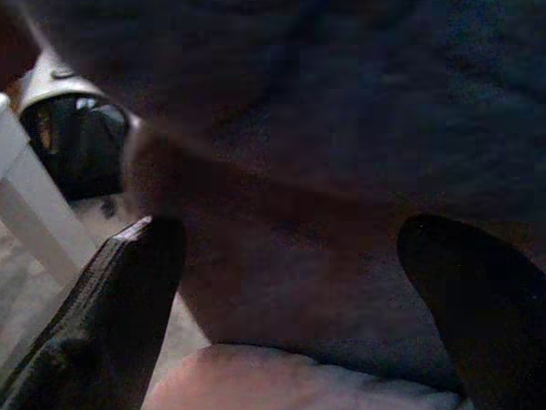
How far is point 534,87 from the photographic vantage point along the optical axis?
0.203ft

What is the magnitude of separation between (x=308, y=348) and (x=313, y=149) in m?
0.178

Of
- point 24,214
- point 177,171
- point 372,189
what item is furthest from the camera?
point 24,214

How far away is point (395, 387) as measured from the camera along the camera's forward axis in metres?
0.232

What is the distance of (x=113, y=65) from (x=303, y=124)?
36 mm

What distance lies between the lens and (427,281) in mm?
91

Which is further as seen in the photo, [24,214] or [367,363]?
[24,214]

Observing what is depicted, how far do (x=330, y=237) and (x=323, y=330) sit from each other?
0.094 metres

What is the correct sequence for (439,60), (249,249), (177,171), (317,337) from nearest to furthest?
(439,60)
(177,171)
(249,249)
(317,337)

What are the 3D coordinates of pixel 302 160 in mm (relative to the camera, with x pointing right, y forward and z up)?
(6, 78, 10)

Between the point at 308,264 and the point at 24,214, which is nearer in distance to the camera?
the point at 308,264

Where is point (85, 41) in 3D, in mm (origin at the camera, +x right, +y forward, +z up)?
(-32, 63, 28)

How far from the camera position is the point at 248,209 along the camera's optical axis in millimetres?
123

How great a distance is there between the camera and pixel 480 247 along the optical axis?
0.246 feet

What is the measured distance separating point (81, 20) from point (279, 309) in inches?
6.16

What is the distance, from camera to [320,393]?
0.698 feet

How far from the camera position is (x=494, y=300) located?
0.066 meters

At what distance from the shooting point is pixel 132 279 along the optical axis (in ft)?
0.229

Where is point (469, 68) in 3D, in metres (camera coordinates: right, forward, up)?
(0.033, 0.061, 0.023)

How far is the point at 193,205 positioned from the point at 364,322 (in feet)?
0.379

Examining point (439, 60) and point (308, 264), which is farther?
point (308, 264)

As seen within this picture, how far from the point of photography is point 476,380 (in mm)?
74
